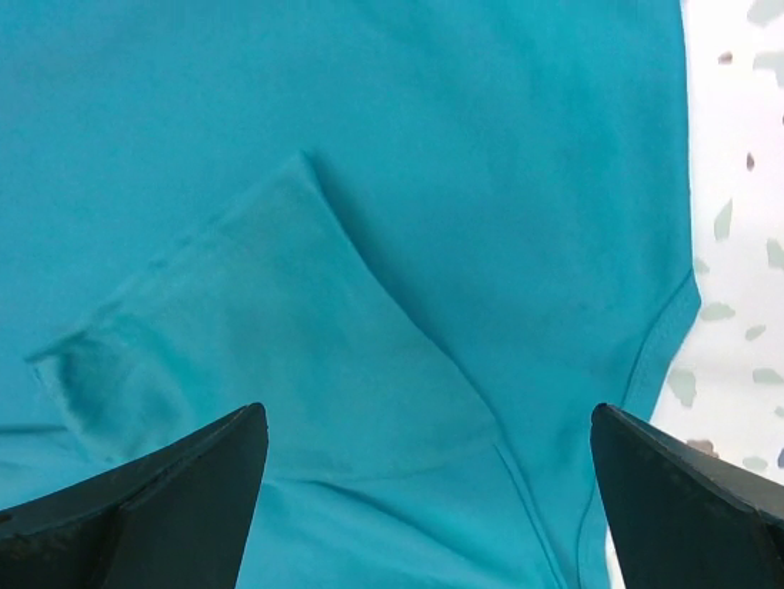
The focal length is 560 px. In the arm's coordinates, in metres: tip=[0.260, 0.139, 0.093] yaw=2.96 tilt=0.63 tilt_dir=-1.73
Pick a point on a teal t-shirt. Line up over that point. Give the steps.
Teal t-shirt: at (410, 218)
Spot straight below the gripper: (433, 344)
Error right in the picture ≈ -0.008 m
Error up in the picture ≈ 0.051 m
Picture right, in the arm's axes = (cos(yaw), sin(yaw)) = (cos(2.96), sin(2.96)) = (-0.984, 0.181)
Picture up, in the arm's axes = (-sin(yaw), cos(yaw)) = (-0.181, -0.984)
Move = error right × picture right + error up × picture up = -0.008 × (-0.984, 0.181) + 0.051 × (-0.181, -0.984) = (-0.001, -0.052) m
Target = tip + move = (0.260, 0.139) + (-0.001, -0.052) = (0.259, 0.087) m
Length of the move = √((-0.001)² + (-0.052)²) = 0.052 m
Lined up before moving (within 0.02 m)? 0.052 ≥ 0.02, so no
